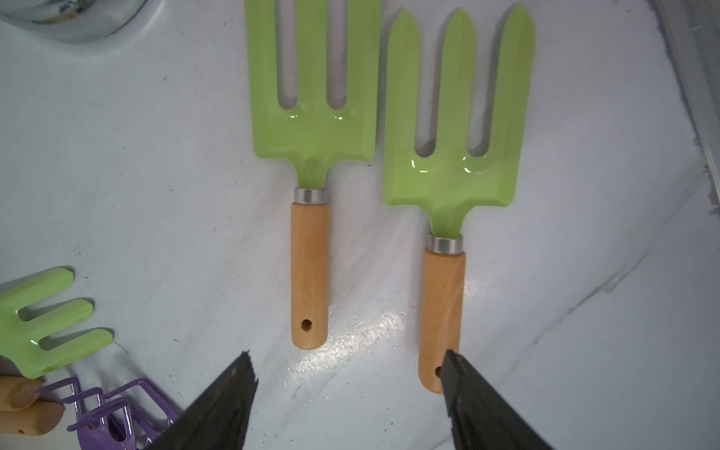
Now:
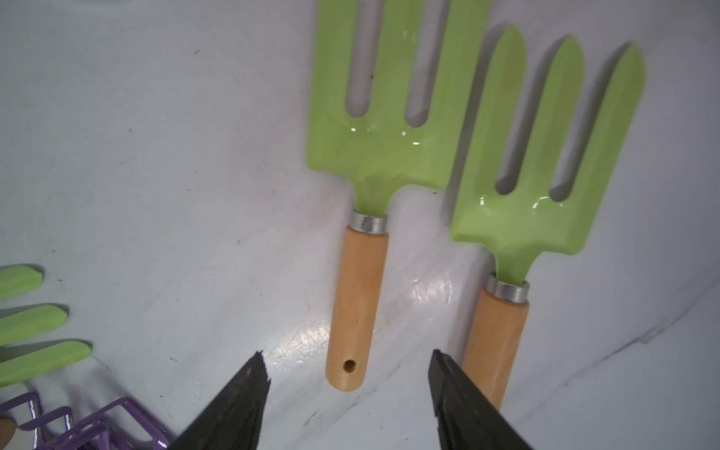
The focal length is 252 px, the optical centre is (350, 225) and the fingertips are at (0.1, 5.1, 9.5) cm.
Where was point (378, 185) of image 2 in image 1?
[316, 164]
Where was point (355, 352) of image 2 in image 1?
[309, 312]
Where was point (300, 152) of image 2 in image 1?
[250, 145]
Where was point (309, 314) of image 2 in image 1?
[281, 289]
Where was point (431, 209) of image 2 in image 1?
[369, 180]
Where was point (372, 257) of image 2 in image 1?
[311, 224]
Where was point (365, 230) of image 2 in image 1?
[306, 202]
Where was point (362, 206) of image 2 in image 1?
[304, 183]
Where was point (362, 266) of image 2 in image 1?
[303, 233]
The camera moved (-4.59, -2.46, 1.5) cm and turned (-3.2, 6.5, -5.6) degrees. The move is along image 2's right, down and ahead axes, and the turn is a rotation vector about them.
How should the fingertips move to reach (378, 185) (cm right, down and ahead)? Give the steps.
In image 1: (316, 164)
Lens distortion: small
With the camera's turn undone = (316, 164) rotated by (3.2, -6.5, 5.6) degrees = (293, 143)
Shift in x = 293 - 378 = -85 px
Pixels from centre = 293 - 350 = -57 px
Depth = (focal length * move right - pixels from centre * move ahead) / shift = (252 * (-4.59) - (-57) * 1.5) / (-85) = (-1156.68 - (-85.5)) / (-85) = -1071.18 / (-85) = 12.6 cm
Right of the camera: about 1.4 cm
Down from the camera: about -1.8 cm
Offset = (right, down, depth) - fingertips = (1.4, -1.8, 12.6) - (0.1, 5.1, 9.5) = (1.3, -6.9, 3.1) cm
Between the fingers? no
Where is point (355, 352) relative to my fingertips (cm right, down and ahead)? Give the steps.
In image 1: (309, 312)
Lens distortion: small
With the camera's turn undone = (309, 312) rotated by (3.2, -6.5, 5.6) degrees = (272, 293)
Shift in x = 272 - 355 = -83 px
Pixels from centre = 272 - 350 = -78 px
Depth = (focal length * move right - pixels from centre * move ahead) / shift = (252 * (-4.59) - (-78) * 1.5) / (-83) = (-1156.68 - (-117)) / (-83) = -1039.68 / (-83) = 12.5 cm
Right of the camera: about 0.2 cm
Down from the camera: about 5.9 cm
Offset = (right, down, depth) - fingertips = (0.2, 5.9, 12.5) - (0.1, 5.1, 9.5) = (0.1, 0.8, 3.0) cm
Between the fingers? no
